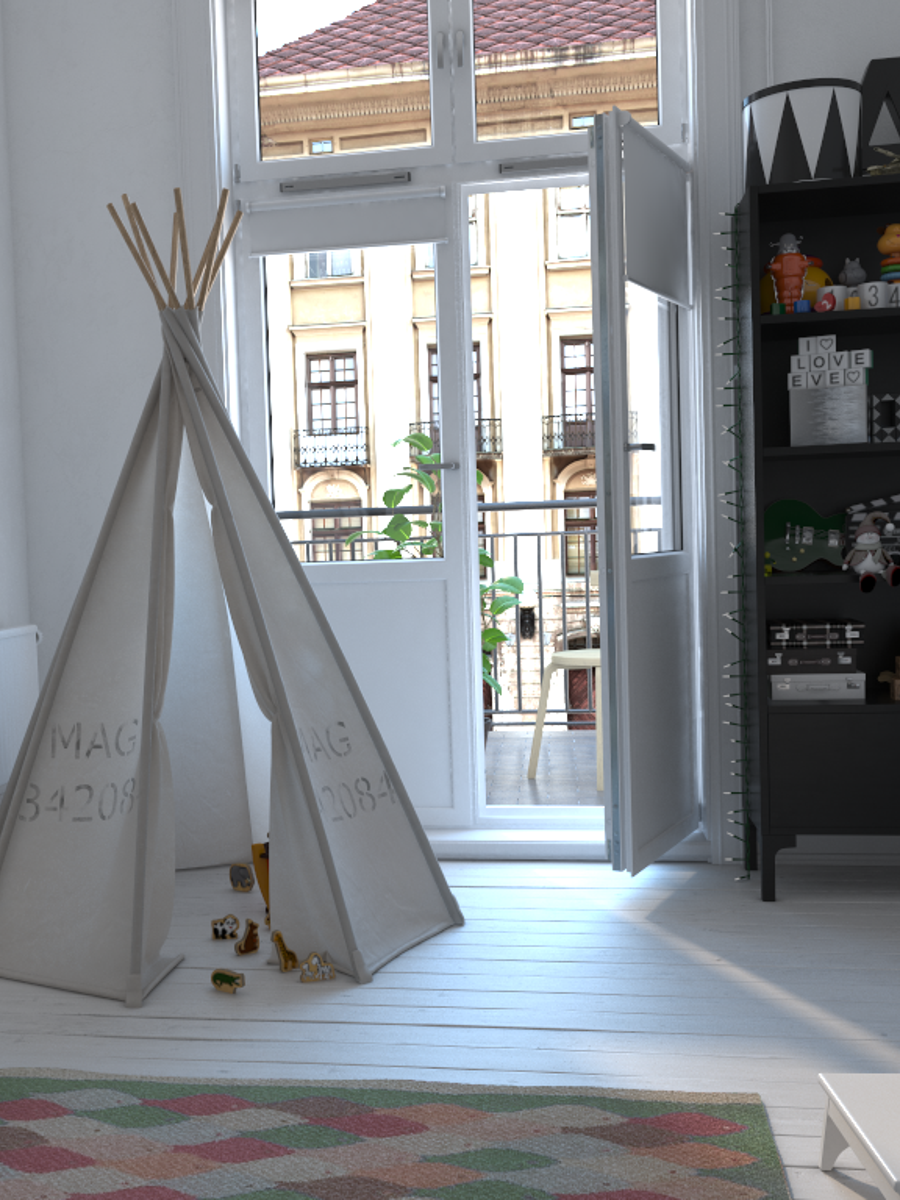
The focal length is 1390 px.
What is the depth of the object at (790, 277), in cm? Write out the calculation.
Edges: (796, 236), (777, 301)
True span ≈ 16.2 cm
Apparent span = sqrt((796 - 777)^2 + (301 - 236)^2) = 68 px
Depth = focal length * true span / apparent span = 1390 * 16.2 / 68 = 331.1 cm
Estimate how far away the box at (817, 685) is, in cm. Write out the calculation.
Edges: (770, 687), (864, 686)
True span ≈ 23.2 cm
Apparent span = sqrt((864 - 770)^2 + (687 - 686)^2) = 94 px
Depth = focal length * true span / apparent span = 1390 * 23.2 / 94 = 343.1 cm
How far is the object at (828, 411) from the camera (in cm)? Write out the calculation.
Edges: (789, 414), (867, 414)
True span ≈ 18.6 cm
Apparent span = 867 - 789 = 78 px
Depth = focal length * true span / apparent span = 1390 * 18.6 / 78 = 331.5 cm
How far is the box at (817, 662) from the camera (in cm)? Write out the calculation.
Edges: (766, 661), (856, 659)
True span ≈ 22.0 cm
Apparent span = sqrt((856 - 766)^2 + (661 - 659)^2) = 90 px
Depth = focal length * true span / apparent span = 1390 * 22.0 / 90 = 339.8 cm
